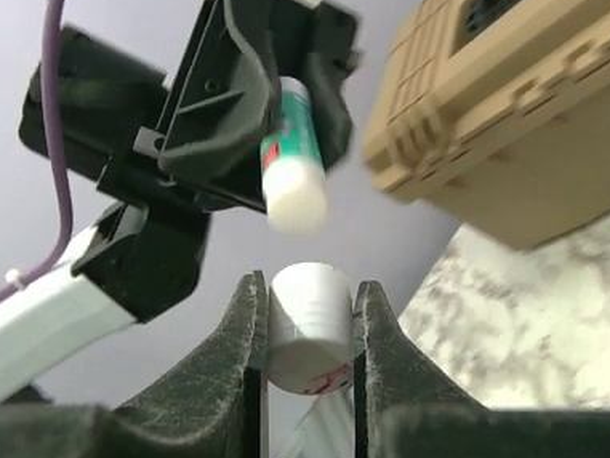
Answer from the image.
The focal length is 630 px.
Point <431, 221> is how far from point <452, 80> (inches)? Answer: 14.6
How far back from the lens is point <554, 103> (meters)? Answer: 0.443
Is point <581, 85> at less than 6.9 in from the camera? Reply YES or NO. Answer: NO
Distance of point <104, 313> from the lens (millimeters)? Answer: 410
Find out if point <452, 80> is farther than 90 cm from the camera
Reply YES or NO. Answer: NO
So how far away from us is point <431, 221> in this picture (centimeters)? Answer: 83.8
